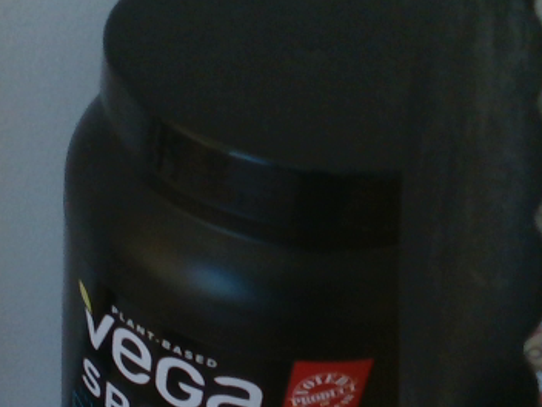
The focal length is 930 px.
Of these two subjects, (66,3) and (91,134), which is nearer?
(91,134)

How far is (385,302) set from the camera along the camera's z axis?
0.22 metres

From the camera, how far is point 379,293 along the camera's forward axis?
223 millimetres

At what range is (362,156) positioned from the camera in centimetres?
20.9

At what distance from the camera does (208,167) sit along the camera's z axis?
20.8 centimetres

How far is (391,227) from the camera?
0.22 meters

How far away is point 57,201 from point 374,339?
157 millimetres

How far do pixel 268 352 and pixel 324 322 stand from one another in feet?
0.05

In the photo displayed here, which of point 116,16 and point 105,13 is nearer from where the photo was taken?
point 116,16

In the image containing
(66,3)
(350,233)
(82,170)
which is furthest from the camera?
(66,3)

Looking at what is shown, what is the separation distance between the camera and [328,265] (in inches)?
8.60

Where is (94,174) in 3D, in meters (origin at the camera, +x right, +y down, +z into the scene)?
(-0.045, -0.007, 0.238)

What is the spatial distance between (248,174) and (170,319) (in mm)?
46

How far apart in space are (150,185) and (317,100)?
0.04 metres

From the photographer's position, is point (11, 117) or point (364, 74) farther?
point (11, 117)

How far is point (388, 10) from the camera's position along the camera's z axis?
267 mm

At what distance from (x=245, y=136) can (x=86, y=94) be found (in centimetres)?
12.3

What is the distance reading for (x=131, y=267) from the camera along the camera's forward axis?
22.9 centimetres

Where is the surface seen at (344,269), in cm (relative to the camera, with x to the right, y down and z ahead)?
(1.7, 1.5, 21.9)

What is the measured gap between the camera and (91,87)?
31.3cm

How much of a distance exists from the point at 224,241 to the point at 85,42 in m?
0.12

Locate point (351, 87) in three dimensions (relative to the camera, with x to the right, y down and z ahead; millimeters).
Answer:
(19, -28, 231)

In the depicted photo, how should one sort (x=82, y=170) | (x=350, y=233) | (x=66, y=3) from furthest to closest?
(x=66, y=3) → (x=82, y=170) → (x=350, y=233)
